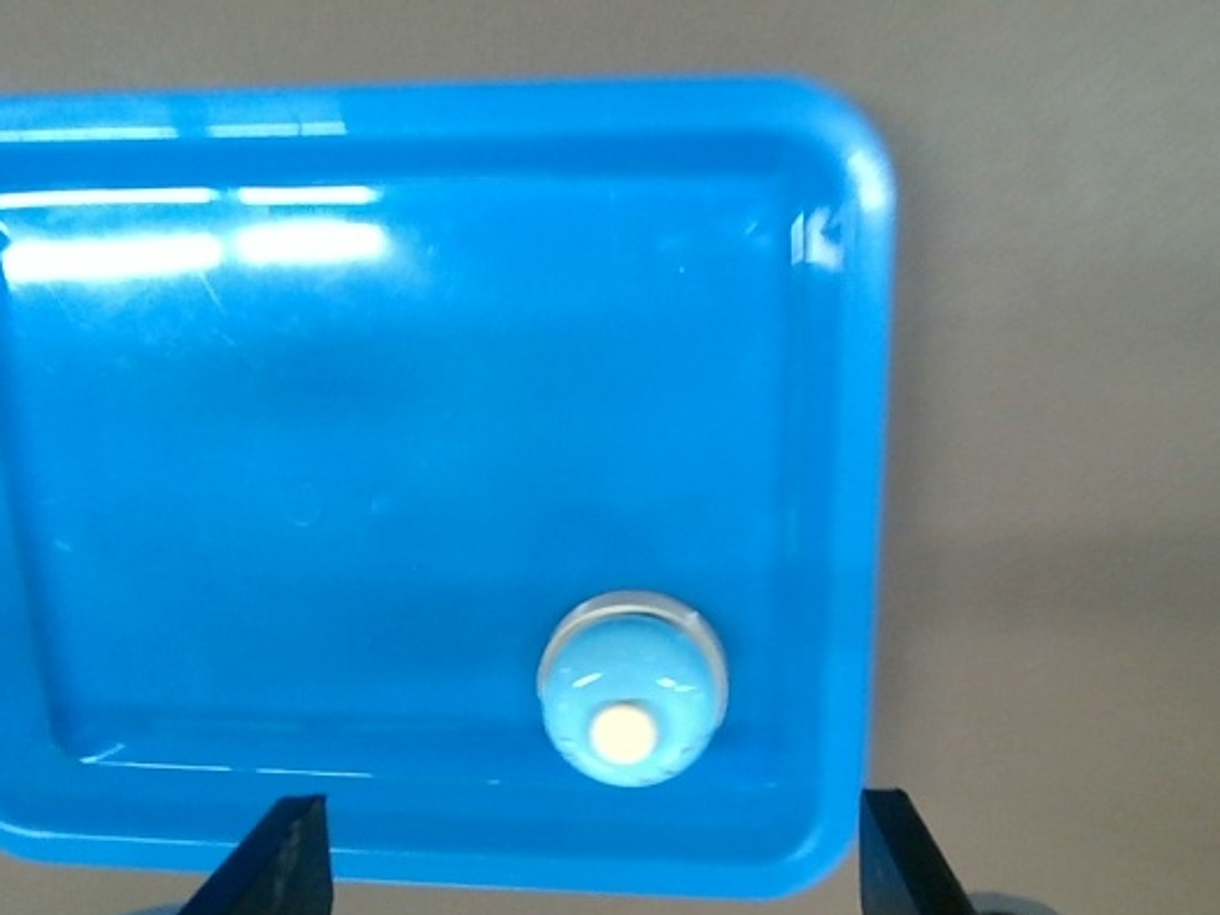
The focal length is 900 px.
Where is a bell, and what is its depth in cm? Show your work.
Position in the image: (634, 692)
Edges: (632, 590), (632, 788)
Apparent size = 788 - 590 = 198 px
Actual size ≈ 6.5 cm
Distance = focal length × actual size / apparent size = 900 × 6.5 / 198 = 29.5 cm
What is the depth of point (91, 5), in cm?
28.7
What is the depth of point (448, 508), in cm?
31.4
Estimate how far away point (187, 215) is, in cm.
29.7
